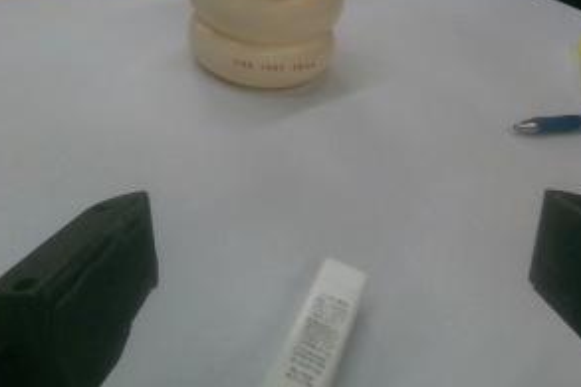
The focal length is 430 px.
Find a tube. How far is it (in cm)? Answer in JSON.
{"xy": [312, 340], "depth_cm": 15.8}
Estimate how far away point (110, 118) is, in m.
0.247
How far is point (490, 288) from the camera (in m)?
0.196
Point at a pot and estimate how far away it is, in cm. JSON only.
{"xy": [266, 28], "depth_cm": 25.2}
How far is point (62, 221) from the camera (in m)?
0.190
